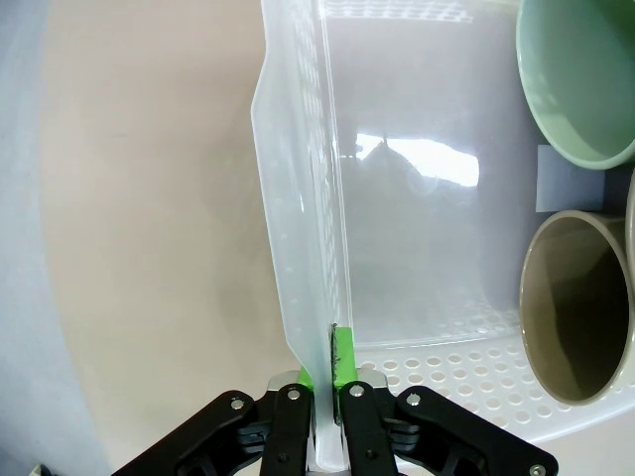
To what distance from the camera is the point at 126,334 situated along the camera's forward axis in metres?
0.213

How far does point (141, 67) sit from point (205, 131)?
5.3 cm

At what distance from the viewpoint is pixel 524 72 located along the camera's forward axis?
0.456ft

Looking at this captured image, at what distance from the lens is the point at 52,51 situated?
0.513ft

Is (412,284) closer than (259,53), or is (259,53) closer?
(259,53)

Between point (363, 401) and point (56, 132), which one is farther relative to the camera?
point (56, 132)

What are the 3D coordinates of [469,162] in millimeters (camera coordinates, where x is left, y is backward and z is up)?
(-81, -176, 43)

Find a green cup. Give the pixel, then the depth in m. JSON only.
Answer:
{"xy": [580, 74], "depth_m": 0.129}

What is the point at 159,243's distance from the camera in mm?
188

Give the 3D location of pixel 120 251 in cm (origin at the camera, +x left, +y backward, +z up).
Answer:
(11.7, -19.3, -0.5)

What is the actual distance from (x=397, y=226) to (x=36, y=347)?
0.305 m

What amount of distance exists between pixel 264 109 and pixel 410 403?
0.296 ft

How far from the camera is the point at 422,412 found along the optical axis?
0.299 ft

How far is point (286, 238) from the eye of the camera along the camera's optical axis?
9.5 cm

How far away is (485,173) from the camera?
175mm

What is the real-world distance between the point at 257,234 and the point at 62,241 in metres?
0.139

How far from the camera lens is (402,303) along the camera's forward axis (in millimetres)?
201
